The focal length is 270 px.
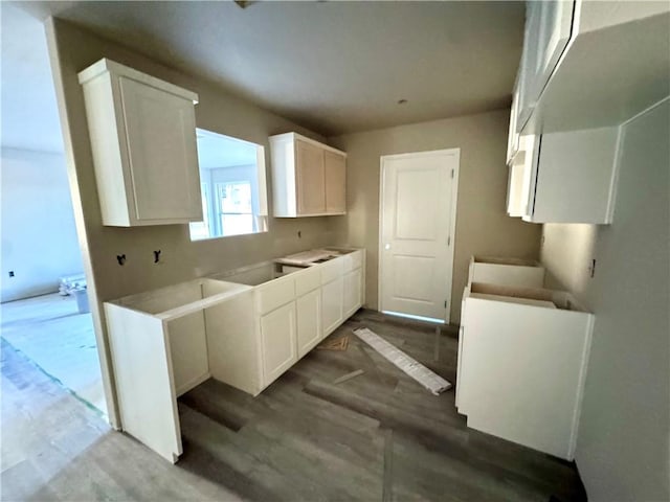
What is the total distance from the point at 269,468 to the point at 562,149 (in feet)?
8.00

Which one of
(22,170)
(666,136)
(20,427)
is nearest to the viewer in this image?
(666,136)

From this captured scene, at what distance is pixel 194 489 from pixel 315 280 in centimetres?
176

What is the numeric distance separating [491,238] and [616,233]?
1911 millimetres

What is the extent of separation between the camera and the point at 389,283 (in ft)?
12.6

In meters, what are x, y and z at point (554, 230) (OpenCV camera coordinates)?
(1.85, -0.17, 2.30)

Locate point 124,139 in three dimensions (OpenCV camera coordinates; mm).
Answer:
(-1186, -627, 1527)

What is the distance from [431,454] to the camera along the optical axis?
1.68 m

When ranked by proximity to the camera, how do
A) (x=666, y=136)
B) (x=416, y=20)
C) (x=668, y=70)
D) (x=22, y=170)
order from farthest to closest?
(x=22, y=170)
(x=416, y=20)
(x=666, y=136)
(x=668, y=70)

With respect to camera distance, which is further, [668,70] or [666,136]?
[666,136]

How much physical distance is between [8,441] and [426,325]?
373 centimetres

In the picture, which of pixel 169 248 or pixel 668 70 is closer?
pixel 668 70

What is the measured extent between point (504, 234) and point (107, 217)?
363 centimetres

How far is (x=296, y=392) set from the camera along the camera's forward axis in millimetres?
2230

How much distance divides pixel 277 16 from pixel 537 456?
295 cm

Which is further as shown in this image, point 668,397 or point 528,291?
point 528,291

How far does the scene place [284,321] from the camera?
7.89ft

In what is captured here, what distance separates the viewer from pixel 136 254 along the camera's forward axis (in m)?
1.87

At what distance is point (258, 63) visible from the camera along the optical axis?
75.5 inches

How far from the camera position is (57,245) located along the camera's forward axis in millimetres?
5031

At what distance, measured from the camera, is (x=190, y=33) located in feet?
5.27

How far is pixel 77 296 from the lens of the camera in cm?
396

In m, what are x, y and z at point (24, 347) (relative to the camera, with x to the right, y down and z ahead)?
(-3.38, 1.05, 2.96)
